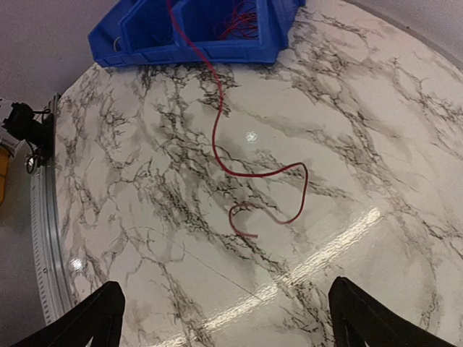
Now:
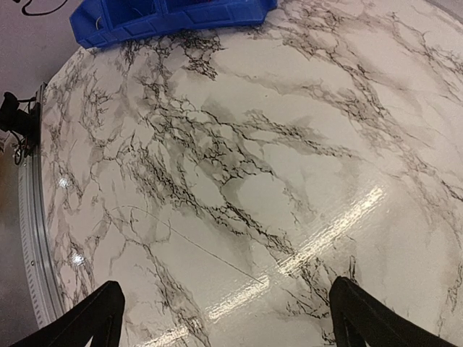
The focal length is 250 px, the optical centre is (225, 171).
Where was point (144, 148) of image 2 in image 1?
[161, 175]
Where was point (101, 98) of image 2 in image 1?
[118, 120]
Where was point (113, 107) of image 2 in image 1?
[131, 131]
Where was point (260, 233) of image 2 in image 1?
[263, 259]
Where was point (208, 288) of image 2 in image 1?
[216, 303]
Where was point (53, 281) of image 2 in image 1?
[65, 289]
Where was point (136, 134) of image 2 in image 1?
[153, 161]
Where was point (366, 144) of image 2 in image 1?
[359, 186]
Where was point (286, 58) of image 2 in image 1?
[294, 102]
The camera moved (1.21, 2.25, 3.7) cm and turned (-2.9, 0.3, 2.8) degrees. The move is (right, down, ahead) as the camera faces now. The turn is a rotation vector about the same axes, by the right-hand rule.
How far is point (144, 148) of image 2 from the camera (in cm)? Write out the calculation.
In image 1: (161, 175)
Lens distortion: small
Without the rotation = (161, 175) rotated by (2.9, -0.3, -2.8) degrees = (160, 166)
Shift in y = 166 − 148 = 18 px
Pixels from centre = 166 − 171 = -5 px
Depth = (focal length × move down − pixels from centre × move ahead) ÷ shift = (250 × 2.25 − (-5) × 3.7) ÷ 18 = (562.5 − (-18.5)) ÷ 18 = 581 ÷ 18 = 32.3 cm
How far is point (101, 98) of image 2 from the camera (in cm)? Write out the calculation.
In image 1: (118, 120)
Lens distortion: too large to triangulate
Depth by eye ≈ 41.1 cm
